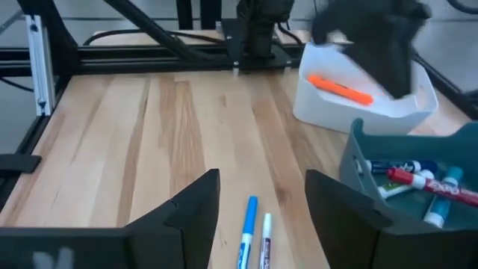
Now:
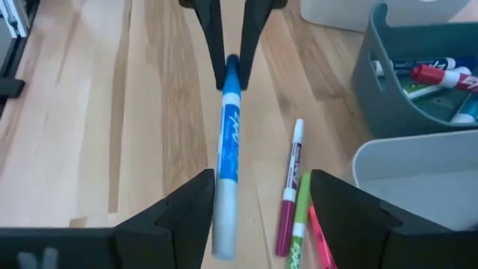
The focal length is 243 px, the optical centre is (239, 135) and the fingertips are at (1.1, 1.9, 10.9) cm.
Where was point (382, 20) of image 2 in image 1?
[360, 131]
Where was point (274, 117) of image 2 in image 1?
[272, 208]
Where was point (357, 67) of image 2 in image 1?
[341, 165]
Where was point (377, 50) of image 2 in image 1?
[356, 153]
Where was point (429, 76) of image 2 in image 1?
[401, 178]
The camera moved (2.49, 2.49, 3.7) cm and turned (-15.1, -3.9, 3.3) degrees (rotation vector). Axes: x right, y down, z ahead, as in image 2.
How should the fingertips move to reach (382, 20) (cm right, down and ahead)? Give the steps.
Same point in image 1: (360, 131)
Lens distortion: small
Corrected for the turn = (360, 131) rotated by (15.1, 3.9, -3.3) degrees = (385, 55)
Parallax in y = 55 - 20 = 35 px
Pixels from centre = 55 - 135 = -80 px
Depth = (focal length * move down - pixels from centre * move ahead) / parallax = (243 * 2.49 - (-80) * 3.7) / 35 = (605.07 - (-296)) / 35 = 901.07 / 35 = 25.7 cm
Right of the camera: about 15.3 cm
Down from the camera: about -12.3 cm
From the fingertips = (right, down, depth) - fingertips = (15.3, -12.3, 25.7) - (1.1, 1.9, 10.9) = (14.2, -14.2, 14.8) cm
If I closed now, would that point be between the fingertips? no
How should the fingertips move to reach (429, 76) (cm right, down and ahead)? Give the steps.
Same point in image 1: (401, 178)
Lens distortion: small
Corrected for the turn = (401, 178) rotated by (15.1, 3.9, -3.3) degrees = (425, 104)
Parallax in y = 104 - 76 = 28 px
Pixels from centre = 104 - 135 = -31 px
Depth = (focal length * move down - pixels from centre * move ahead) / parallax = (243 * 2.49 - (-31) * 3.7) / 28 = (605.07 - (-114.7)) / 28 = 719.77 / 28 = 25.7 cm
Right of the camera: about 20.4 cm
Down from the camera: about -6.4 cm
From the fingertips = (right, down, depth) - fingertips = (20.4, -6.4, 25.7) - (1.1, 1.9, 10.9) = (19.3, -8.3, 14.8) cm
If I closed now, would that point be between the fingertips? no
